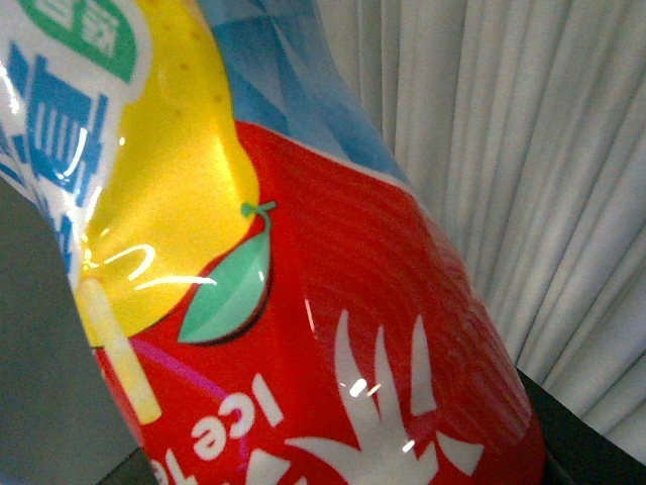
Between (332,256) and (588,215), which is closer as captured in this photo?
(332,256)

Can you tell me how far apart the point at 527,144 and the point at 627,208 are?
92 millimetres

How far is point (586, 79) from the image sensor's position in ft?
0.897

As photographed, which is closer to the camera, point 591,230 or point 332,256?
point 332,256

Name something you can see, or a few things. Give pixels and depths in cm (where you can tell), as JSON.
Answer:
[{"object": "drink", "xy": [303, 303]}, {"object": "pleated white curtain", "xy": [525, 152], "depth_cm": 34.1}]

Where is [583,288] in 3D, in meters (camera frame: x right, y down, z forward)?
(0.215, 0.034, 0.329)

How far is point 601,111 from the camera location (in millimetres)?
273

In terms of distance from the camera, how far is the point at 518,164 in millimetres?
354

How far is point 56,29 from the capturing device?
54mm

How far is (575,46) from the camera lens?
272 mm

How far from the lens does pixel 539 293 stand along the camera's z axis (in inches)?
14.78

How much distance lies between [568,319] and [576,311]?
1.3 cm

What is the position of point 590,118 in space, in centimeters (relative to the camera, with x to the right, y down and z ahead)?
(18.8, -9.0, 28.0)

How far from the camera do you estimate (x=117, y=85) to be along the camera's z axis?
0.186 ft

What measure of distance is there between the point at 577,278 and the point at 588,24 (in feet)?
0.617

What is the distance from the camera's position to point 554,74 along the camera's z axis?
0.290 meters

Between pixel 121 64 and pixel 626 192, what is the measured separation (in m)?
0.323
